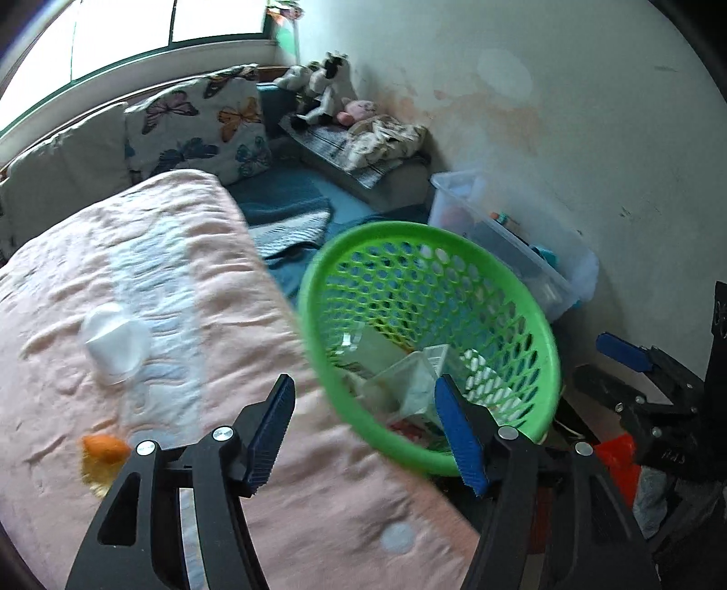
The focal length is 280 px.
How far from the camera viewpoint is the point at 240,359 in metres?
0.183

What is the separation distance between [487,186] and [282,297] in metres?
0.799

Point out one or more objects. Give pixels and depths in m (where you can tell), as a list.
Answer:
- clear storage bin (509, 241)
- clear plastic cup lid (114, 345)
- orange peel (102, 454)
- clear plastic clamshell box (405, 377)
- pink blanket (150, 282): 0.212 m
- green basket (318, 345): 0.192 m

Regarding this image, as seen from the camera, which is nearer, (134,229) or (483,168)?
(134,229)

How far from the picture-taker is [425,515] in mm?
138

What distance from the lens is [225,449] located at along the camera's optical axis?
2.55 inches

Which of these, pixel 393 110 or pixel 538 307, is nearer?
pixel 538 307

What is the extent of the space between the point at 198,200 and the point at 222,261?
0.447 feet

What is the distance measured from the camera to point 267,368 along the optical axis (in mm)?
182

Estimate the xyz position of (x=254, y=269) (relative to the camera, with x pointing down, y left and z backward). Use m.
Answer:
(-0.037, 0.101, -0.246)

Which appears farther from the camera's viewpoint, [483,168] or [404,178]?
[404,178]

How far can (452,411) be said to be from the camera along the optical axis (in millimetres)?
95

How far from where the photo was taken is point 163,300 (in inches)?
7.98

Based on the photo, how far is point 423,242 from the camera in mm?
323

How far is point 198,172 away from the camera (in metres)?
0.342

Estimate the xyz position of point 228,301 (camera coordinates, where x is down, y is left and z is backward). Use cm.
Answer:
(-0.6, 11.0, -21.2)

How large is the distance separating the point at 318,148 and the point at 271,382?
1.029 m

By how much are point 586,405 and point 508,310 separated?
33.11 inches
